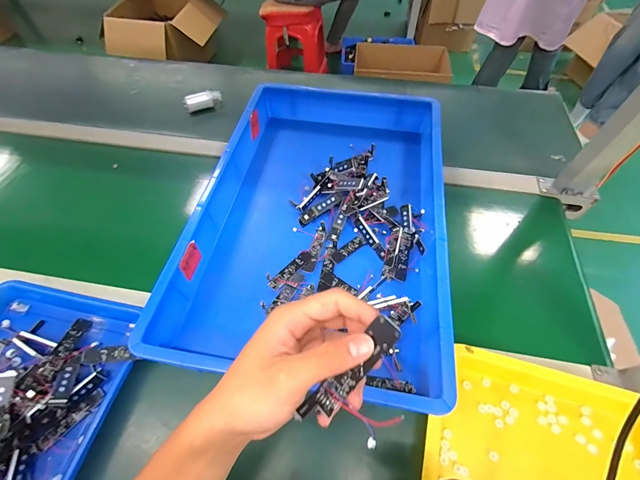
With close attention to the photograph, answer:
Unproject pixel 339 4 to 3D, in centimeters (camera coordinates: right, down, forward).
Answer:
(13.3, -159.5, 211.0)

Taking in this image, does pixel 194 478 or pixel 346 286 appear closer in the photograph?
pixel 194 478

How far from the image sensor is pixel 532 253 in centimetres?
74.8

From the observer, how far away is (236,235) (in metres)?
0.527

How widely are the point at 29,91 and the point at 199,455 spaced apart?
1.300m

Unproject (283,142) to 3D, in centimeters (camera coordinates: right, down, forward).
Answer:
(-7.6, -20.5, 65.3)

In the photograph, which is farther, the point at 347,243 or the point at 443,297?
the point at 347,243

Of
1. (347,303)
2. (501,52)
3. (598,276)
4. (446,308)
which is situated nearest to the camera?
(347,303)

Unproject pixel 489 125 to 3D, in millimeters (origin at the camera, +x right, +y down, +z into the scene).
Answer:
(494, -333, 907)

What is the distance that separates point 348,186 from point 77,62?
114.0 centimetres

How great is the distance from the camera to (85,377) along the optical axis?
15.28 inches

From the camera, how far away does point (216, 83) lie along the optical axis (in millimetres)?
852

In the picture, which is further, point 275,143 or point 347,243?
point 275,143

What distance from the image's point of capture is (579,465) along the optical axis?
0.344 metres

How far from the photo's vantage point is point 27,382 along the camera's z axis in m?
0.375

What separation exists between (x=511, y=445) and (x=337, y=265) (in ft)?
0.983

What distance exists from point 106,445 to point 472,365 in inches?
18.43

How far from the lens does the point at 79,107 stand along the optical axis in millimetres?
1091

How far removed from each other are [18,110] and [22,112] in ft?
0.037

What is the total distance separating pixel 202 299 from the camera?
1.528 feet

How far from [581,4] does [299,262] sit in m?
1.820

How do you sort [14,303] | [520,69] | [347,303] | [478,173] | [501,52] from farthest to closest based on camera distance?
[520,69], [501,52], [478,173], [14,303], [347,303]

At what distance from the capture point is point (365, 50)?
1.837 meters
